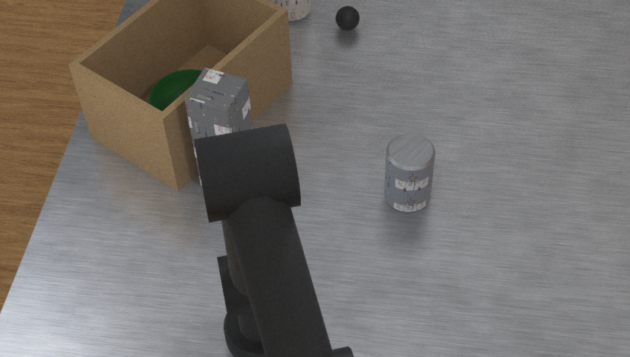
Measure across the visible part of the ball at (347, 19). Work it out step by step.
True size ≈ 4.3 cm
Endpoints: (347, 6), (347, 30)
Apparent size = 30 - 6 = 24 px
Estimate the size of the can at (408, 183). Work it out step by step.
True size ≈ 12.4 cm
Endpoints: (407, 211), (411, 134)
Apparent size = √((411 - 407)² + (211 - 134)²) = 77 px
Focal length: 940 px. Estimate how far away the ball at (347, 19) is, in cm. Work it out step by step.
Depth = focal length × true size / apparent size = 940 × 4.3 / 24 = 168.4 cm
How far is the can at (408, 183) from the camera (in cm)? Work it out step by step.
Depth = focal length × true size / apparent size = 940 × 12.4 / 77 = 151.4 cm
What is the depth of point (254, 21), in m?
1.591
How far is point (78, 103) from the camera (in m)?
2.534
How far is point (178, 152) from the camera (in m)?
1.462
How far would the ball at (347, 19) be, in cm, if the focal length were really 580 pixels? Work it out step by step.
Depth = focal length × true size / apparent size = 580 × 4.3 / 24 = 103.9 cm
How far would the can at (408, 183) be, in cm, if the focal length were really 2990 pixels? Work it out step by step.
Depth = focal length × true size / apparent size = 2990 × 12.4 / 77 = 481.5 cm
